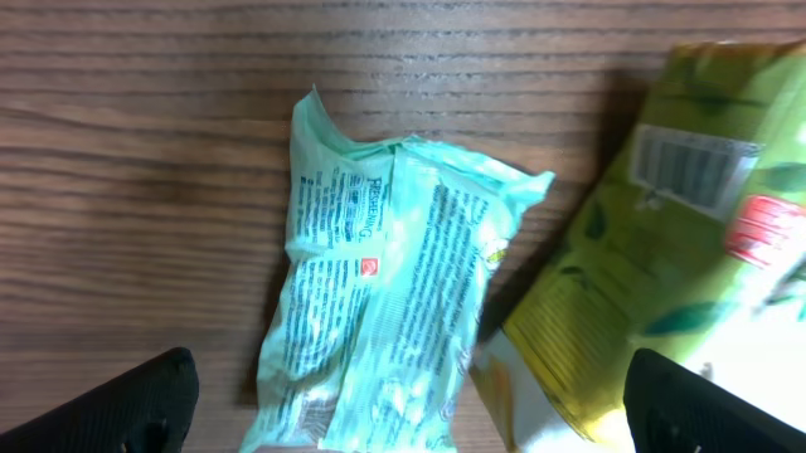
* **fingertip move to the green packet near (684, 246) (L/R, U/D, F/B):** 7 centimetres right; 2 centimetres up; 2 centimetres forward.
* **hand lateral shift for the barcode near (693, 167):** 8 centimetres right.
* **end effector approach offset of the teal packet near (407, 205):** 3 centimetres.
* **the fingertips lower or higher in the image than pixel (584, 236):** Lower.
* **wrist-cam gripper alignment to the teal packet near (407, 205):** 0 centimetres right; 3 centimetres up.
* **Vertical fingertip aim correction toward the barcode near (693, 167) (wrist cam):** Up.
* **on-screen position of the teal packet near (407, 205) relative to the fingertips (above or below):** Above.
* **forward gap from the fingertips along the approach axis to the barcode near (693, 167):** 3 centimetres.
